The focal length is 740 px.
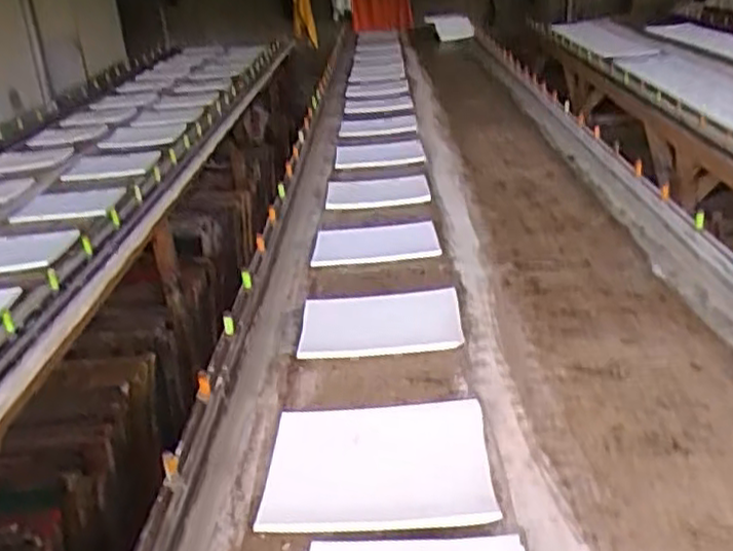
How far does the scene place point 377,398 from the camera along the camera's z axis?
1034 mm

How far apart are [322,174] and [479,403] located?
103.0 cm

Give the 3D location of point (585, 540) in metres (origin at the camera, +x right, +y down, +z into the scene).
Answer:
(0.231, 0.278, 0.780)

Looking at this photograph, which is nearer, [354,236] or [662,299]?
[662,299]

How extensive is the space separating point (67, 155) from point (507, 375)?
4.949ft

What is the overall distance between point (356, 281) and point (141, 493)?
2.283ft

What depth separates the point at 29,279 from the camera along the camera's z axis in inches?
54.79

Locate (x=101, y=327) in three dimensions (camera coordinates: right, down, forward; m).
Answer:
(-0.719, 0.141, 2.007)

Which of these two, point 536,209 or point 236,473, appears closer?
point 236,473

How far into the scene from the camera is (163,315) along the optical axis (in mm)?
2038

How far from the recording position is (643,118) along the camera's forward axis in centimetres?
254.6

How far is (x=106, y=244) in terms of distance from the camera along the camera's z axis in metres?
1.532

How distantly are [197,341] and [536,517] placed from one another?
54.15 inches

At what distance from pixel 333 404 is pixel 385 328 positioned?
0.676 feet

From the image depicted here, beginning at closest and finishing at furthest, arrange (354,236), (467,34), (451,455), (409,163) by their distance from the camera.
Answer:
1. (451,455)
2. (354,236)
3. (409,163)
4. (467,34)

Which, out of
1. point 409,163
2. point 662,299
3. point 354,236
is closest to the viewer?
point 662,299

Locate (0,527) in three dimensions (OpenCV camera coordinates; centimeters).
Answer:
(-64.5, 44.4, 130.6)

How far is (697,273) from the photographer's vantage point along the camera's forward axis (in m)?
1.327

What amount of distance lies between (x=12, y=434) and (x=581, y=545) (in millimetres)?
1237

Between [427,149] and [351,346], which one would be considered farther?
[427,149]

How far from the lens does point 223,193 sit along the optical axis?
272.3cm

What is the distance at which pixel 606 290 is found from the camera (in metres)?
1.264

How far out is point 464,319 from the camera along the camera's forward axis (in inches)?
48.06
